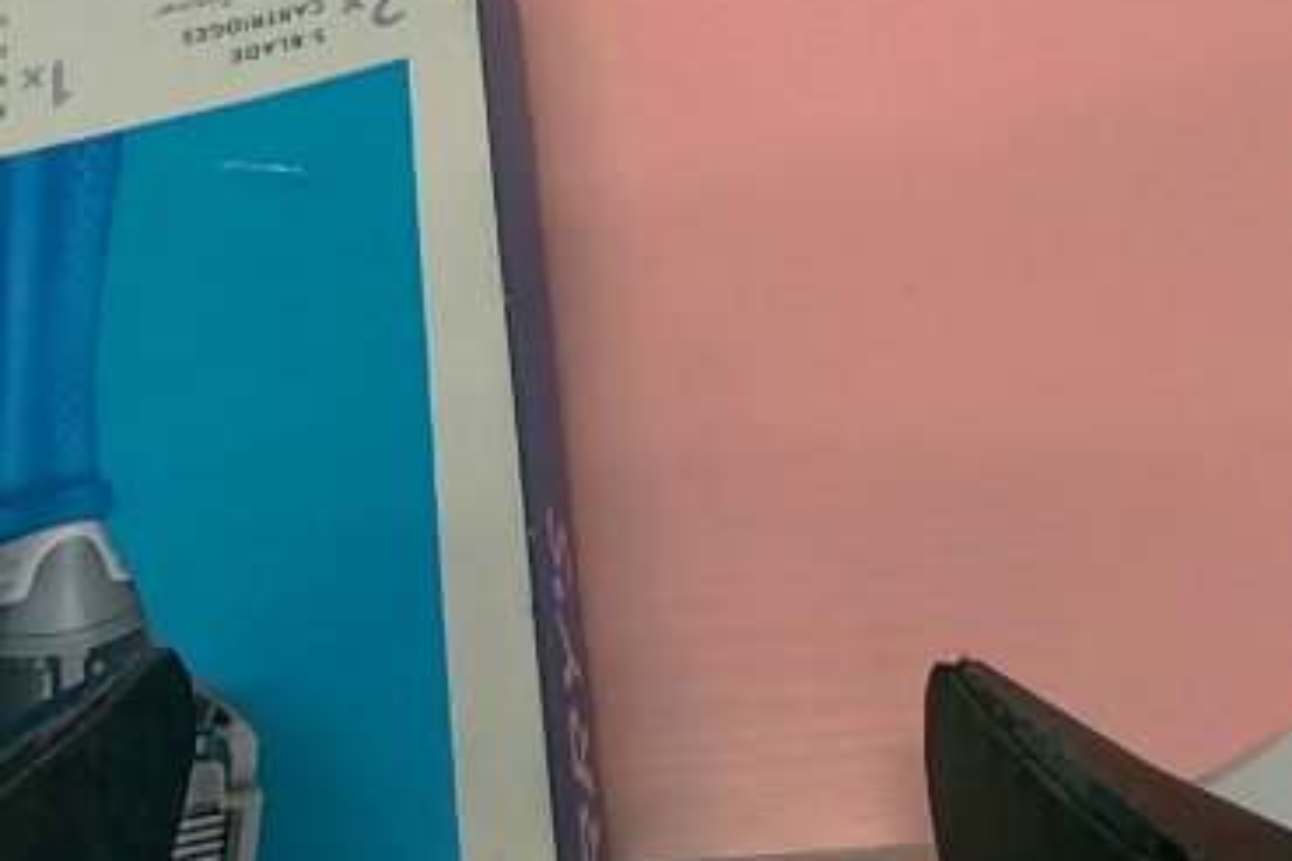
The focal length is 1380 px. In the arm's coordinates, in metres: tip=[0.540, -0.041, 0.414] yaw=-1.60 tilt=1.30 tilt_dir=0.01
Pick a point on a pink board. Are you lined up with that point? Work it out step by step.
Pink board: pixel (985, 341)
Going straight down, the gripper lands at: (586, 715)
Gap right in the picture ≈ 0.052 m
Gap up in the picture ≈ 0.059 m
Picture right, in the arm's axes = (cos(yaw), sin(yaw)) = (cos(-1.60), sin(-1.60)) = (-0.029, -1.000)
Picture up, in the arm's axes = (-sin(yaw), cos(yaw)) = (1.000, -0.029)
Move = gap right * picture right + gap up * picture up = 0.052 * (-0.029, -1.000) + 0.059 * (1.000, -0.029) = (0.057, -0.054) m
Target = tip + move = (0.540, -0.041) + (0.057, -0.054) = (0.597, -0.095) m
Distance to move = sqrt(0.057^2 + (-0.054)^2) = 0.079 m
Lined up (within 0.02 m)? 0.079 >= 0.02, so no
